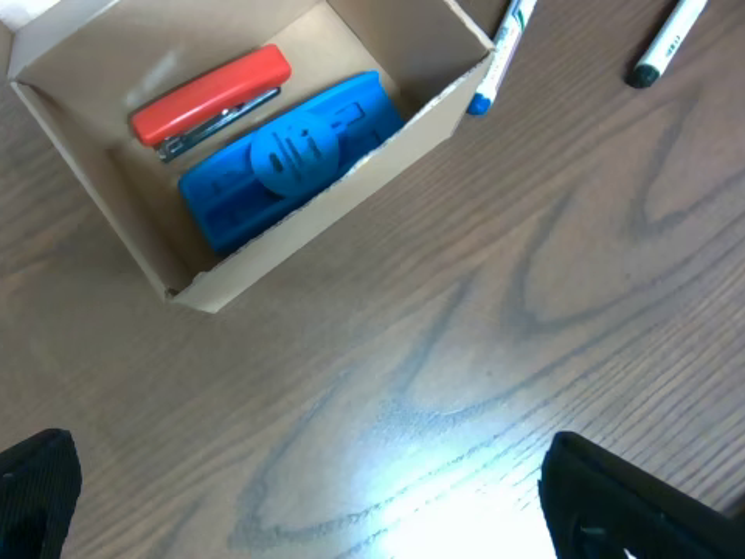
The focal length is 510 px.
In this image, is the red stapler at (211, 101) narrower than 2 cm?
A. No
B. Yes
A. No

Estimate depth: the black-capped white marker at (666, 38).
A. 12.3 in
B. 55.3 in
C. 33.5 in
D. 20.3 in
A. 12.3 in

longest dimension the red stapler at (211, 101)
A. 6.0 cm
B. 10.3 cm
B. 10.3 cm

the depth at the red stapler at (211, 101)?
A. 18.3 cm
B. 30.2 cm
B. 30.2 cm

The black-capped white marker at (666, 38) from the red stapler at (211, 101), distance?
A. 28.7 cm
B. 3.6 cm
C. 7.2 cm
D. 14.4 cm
A. 28.7 cm

